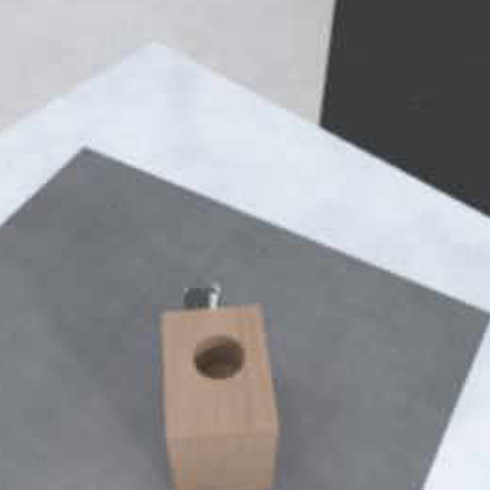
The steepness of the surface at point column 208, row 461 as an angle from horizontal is 90°.
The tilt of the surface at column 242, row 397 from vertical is 90°.
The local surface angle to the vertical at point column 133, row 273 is 90°.
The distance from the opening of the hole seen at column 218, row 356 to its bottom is 1.0 inches.
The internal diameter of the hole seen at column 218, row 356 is 0.9 inches.
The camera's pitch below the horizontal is 49°.
